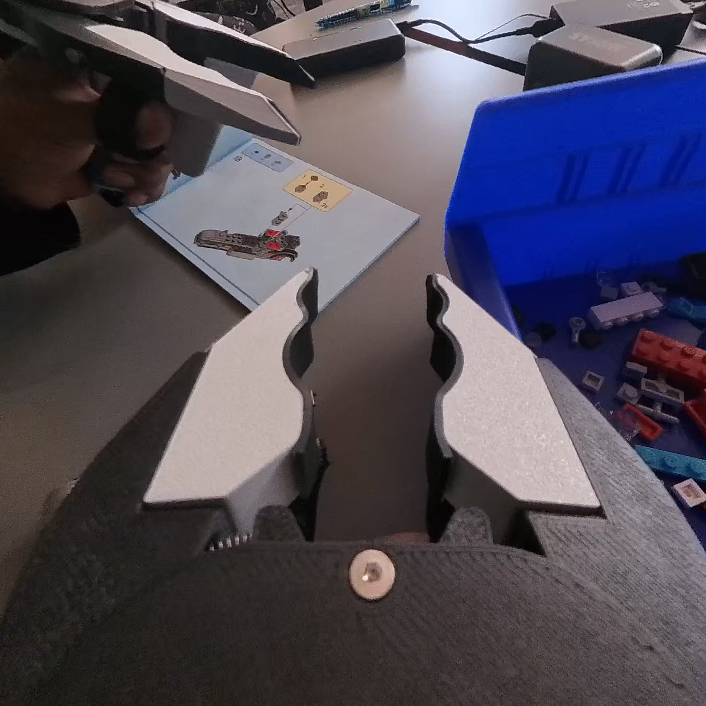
> Estimate the camera's range to point 130,398. Round it. Reply in plain English.
It's roughly 0.23 m from the lens.
> At what distance from the camera does point 264,295 appear? Round it. Reply in plain English.
0.24 m from the camera.
> Which of point 126,133 and point 271,247 is at the front, depth-wise? Reply in plain English.
I'd say point 126,133.
> How far back from the lens is point 315,699? Round it. Reply in plain English.
Close to 0.05 m.
> the depth at point 363,248? Round it. Reply in plain English.
The camera is 0.25 m from point 363,248.
> how far is it point 271,247 to point 315,699
Round it. Reply in plain English.
Looks like 0.25 m.
> does the camera sit more than 0.09 m from point 395,413
(yes/no)
yes
